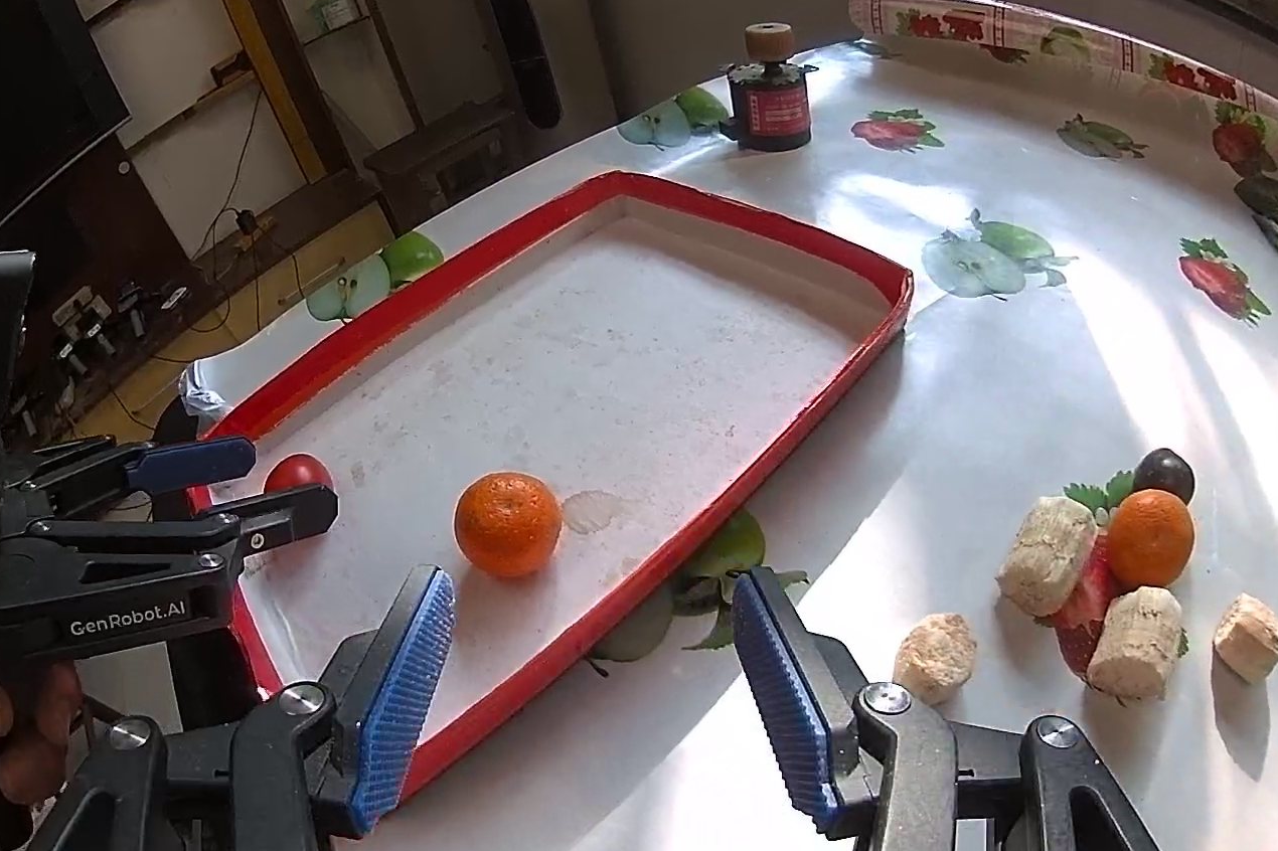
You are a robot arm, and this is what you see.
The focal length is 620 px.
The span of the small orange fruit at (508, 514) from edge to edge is 0.036 m.
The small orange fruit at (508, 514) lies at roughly 0.200 m from the camera.
